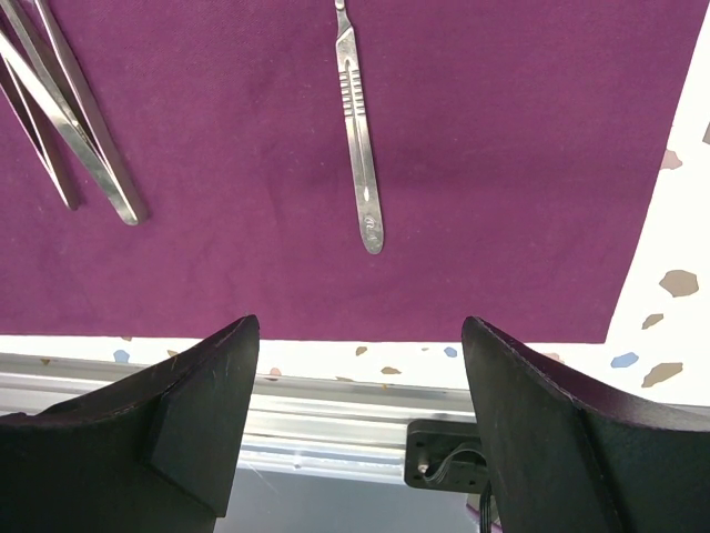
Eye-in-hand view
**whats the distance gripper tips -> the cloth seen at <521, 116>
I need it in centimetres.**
Approximately 11.8 centimeters.

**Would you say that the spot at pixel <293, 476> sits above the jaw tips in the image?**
No.

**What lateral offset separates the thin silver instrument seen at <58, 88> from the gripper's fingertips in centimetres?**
14.0 centimeters left.

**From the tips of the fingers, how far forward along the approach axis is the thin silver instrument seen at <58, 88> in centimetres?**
Approximately 11.1 centimeters.

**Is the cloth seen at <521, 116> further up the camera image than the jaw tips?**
Yes.

